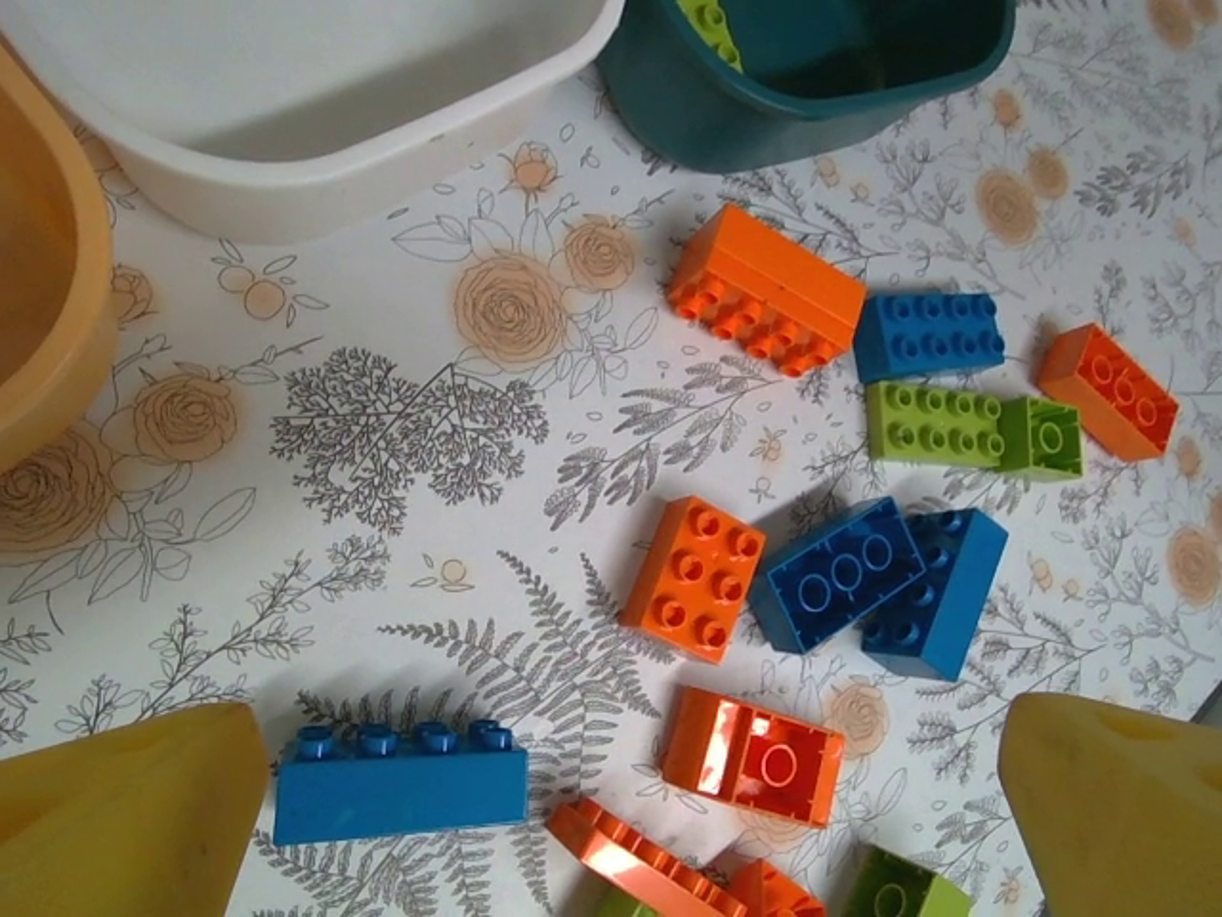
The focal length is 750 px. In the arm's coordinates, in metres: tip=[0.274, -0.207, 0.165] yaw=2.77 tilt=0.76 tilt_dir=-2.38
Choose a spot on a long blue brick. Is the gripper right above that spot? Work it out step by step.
Long blue brick: at (398, 780)
Spot straight below the gripper: (448, 673)
Error right in the picture: about -0.016 m
Error up in the picture: about -0.025 m
Picture right, in the arm's axes = (cos(yaw), sin(yaw)) = (cos(2.77), sin(2.77)) = (-0.932, 0.363)
Picture up, in the arm's axes = (-sin(yaw), cos(yaw)) = (-0.363, -0.932)
Move = error right * picture right + error up * picture up = -0.016 * (-0.932, 0.363) + (-0.025) * (-0.363, -0.932) = (0.024, 0.017) m
Target = tip + move = (0.274, -0.207) + (0.024, 0.017) = (0.298, -0.190) m
Distance to move = sqrt(0.024^2 + 0.017^2) = 0.029 m
Lined up (within 0.02 m)? 0.029 >= 0.02, so no
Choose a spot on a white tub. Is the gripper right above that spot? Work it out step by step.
White tub: at (287, 144)
Spot straight below the gripper: (448, 673)
Error right in the picture: about -0.058 m
Error up in the picture: about 0.165 m
Picture right, in the arm's axes = (cos(yaw), sin(yaw)) = (cos(2.77), sin(2.77)) = (-0.932, 0.363)
Picture up, in the arm's axes = (-sin(yaw), cos(yaw)) = (-0.363, -0.932)
Move = error right * picture right + error up * picture up = -0.058 * (-0.932, 0.363) + 0.165 * (-0.363, -0.932) = (-0.006, -0.175) m
Target = tip + move = (0.274, -0.207) + (-0.006, -0.175) = (0.268, -0.382) m
Distance to move = sqrt((-0.006)^2 + (-0.175)^2) = 0.175 m
Lined up (within 0.02 m)? 0.175 >= 0.02, so no
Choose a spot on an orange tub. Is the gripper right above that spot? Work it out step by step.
Orange tub: at (29, 287)
Spot straight below the gripper: (448, 673)
Error right in the picture: about -0.119 m
Error up in the picture: about 0.106 m
Picture right, in the arm's axes = (cos(yaw), sin(yaw)) = (cos(2.77), sin(2.77)) = (-0.932, 0.363)
Picture up, in the arm's axes = (-sin(yaw), cos(yaw)) = (-0.363, -0.932)
Move = error right * picture right + error up * picture up = -0.119 * (-0.932, 0.363) + 0.106 * (-0.363, -0.932) = (0.072, -0.142) m
Target = tip + move = (0.274, -0.207) + (0.072, -0.142) = (0.346, -0.349) m
Distance to move = sqrt(0.072^2 + (-0.142)^2) = 0.159 m
Lined up (within 0.02 m)? 0.159 >= 0.02, so no
